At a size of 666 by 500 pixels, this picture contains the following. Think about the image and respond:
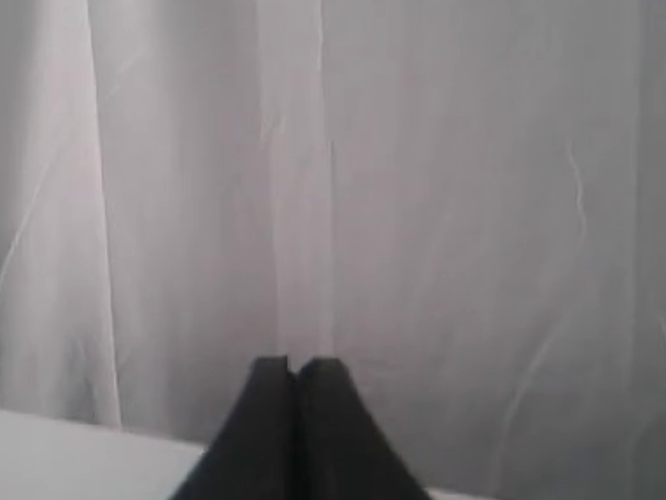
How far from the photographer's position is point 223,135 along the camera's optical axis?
82.5 centimetres

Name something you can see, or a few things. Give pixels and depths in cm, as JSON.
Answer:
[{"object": "white curtain", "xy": [428, 71], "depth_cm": 76.0}]

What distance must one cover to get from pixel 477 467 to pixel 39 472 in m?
0.41

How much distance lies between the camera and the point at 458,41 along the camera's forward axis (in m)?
0.75

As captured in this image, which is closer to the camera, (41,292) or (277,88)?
(277,88)

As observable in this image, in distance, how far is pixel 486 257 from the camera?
2.650ft

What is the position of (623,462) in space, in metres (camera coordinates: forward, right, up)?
(0.831, 0.265, -0.193)

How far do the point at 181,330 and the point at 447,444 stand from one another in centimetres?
29.6

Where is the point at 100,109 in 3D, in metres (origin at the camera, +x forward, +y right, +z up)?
(0.847, -0.233, 0.140)

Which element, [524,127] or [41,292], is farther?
[41,292]

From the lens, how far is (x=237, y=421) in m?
0.10

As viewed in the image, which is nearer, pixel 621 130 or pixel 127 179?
pixel 621 130

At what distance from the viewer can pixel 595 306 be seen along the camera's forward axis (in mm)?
800

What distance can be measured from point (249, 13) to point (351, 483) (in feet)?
2.40

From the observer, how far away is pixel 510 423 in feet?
2.79

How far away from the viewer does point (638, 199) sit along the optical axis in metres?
0.76

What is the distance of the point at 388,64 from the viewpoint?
30.14 inches

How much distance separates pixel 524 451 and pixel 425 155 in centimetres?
30.1
